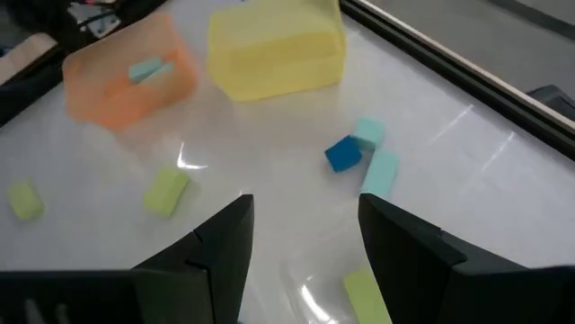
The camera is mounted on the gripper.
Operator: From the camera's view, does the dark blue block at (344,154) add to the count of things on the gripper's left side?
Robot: no
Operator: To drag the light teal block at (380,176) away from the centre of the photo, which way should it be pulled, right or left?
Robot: right
